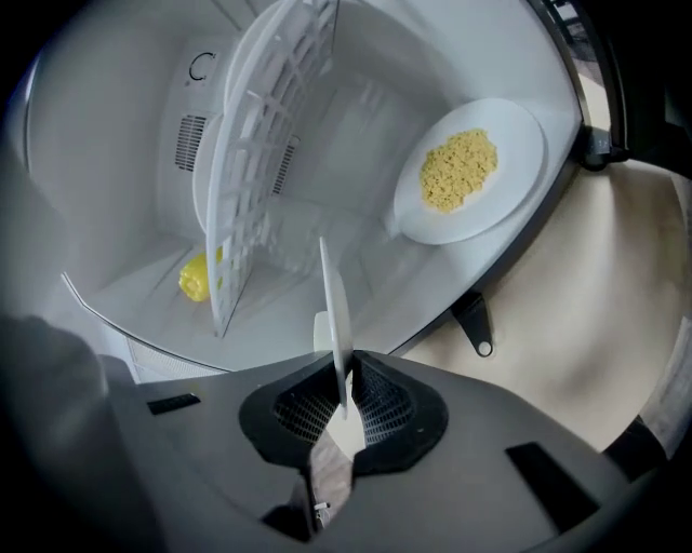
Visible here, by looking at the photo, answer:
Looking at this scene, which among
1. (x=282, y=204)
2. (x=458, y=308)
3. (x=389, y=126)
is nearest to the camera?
(x=458, y=308)

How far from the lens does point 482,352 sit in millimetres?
98

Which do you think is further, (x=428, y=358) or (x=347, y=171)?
(x=347, y=171)

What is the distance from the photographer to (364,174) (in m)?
0.220

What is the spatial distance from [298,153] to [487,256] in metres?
0.253

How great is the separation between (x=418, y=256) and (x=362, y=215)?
0.148 meters

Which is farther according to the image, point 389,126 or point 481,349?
point 389,126

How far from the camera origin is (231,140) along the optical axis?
2.52 inches

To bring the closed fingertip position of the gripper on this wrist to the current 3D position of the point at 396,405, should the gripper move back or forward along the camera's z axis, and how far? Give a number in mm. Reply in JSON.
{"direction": "back", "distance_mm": 45}

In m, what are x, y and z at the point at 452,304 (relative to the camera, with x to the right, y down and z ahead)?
(0.081, 0.024, 0.113)

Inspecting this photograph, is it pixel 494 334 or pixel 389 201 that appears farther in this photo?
pixel 389 201

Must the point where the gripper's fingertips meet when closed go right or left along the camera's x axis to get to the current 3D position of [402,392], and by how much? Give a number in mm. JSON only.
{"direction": "right", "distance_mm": 31}

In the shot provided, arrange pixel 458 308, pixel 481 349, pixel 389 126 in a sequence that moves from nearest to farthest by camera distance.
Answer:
pixel 481 349
pixel 458 308
pixel 389 126

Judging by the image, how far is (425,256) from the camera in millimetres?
138

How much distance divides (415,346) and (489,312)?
0.094 metres

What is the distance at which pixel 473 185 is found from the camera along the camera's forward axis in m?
0.095

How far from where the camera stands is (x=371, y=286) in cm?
19.7

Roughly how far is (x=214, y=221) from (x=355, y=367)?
0.432ft

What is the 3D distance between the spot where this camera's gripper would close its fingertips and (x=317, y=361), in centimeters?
2.3

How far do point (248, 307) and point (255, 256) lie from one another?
0.113 metres

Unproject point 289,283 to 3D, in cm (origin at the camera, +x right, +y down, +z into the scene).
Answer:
(-10.8, 2.0, 29.5)

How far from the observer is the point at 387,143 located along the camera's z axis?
0.188 metres

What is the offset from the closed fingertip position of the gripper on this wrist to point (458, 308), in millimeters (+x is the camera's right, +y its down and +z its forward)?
(102, -23, 16)

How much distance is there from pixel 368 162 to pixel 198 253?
325mm

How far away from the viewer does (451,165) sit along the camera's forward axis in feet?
0.370

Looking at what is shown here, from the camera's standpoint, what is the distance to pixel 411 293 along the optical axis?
5.69 inches

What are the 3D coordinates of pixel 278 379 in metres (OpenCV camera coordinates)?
(-0.031, 0.048, 0.063)
